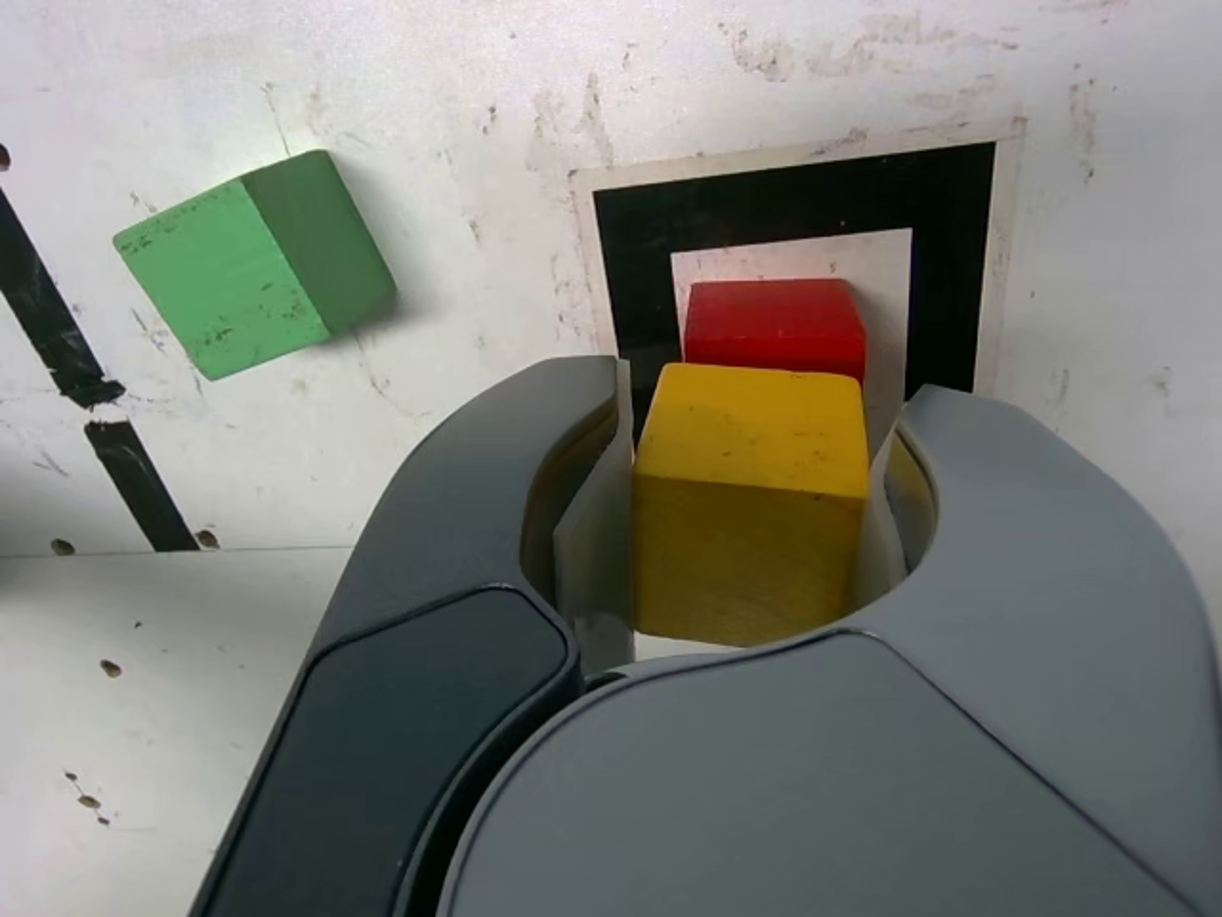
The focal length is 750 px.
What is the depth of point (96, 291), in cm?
22.8
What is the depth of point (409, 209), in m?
0.202
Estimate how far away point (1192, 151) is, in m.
0.170
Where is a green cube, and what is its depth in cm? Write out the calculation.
Location: (264, 266)
Edge pixels: (163, 316), (359, 217)
Size in the image = sqrt((359 - 163)^2 + (316 - 217)^2) = 220 px
Physical size: about 5.5 cm
Distance from the camera = focal length * physical size / size in the image = 750 * 5.5 / 220 = 18.8 cm
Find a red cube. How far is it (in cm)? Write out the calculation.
Location: (799, 325)
Edge pixels: (688, 311), (864, 333)
Size in the image = sqrt((864 - 688)^2 + (333 - 311)^2) = 177 px
Physical size: about 4.2 cm
Distance from the camera = focal length * physical size / size in the image = 750 * 4.2 / 177 = 17.8 cm
